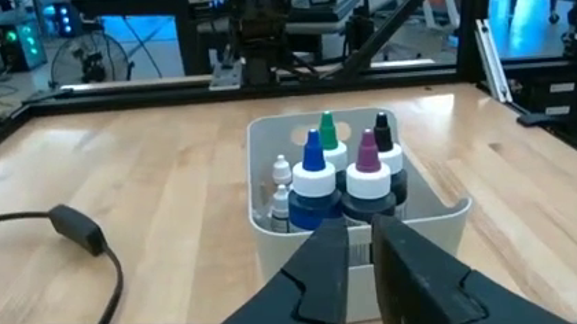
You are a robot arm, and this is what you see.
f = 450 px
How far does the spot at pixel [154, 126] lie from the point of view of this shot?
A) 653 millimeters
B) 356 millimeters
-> A)
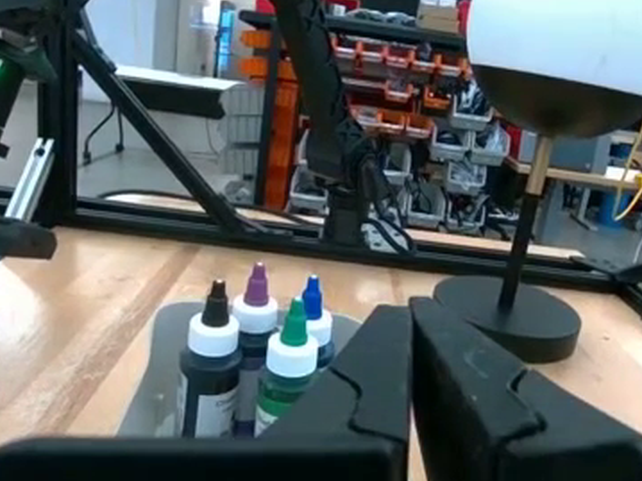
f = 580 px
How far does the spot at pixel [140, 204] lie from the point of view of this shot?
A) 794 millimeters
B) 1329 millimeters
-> A)
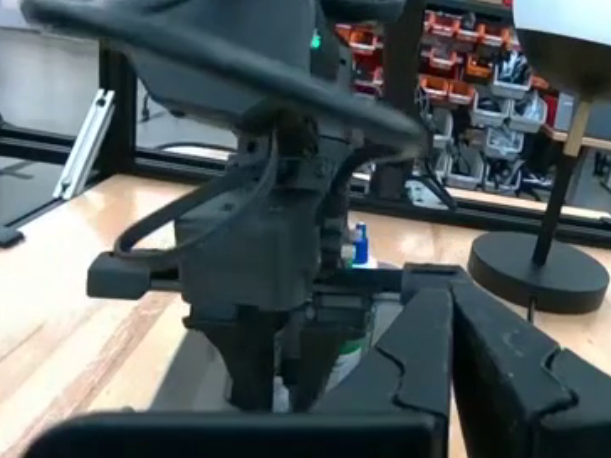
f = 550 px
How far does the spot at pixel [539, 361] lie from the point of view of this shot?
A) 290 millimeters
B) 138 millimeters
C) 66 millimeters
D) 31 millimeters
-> C)
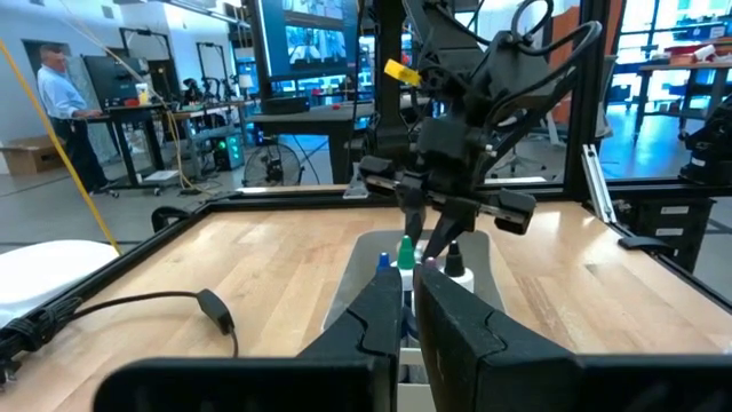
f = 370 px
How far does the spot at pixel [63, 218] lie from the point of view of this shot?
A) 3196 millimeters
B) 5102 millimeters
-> A)
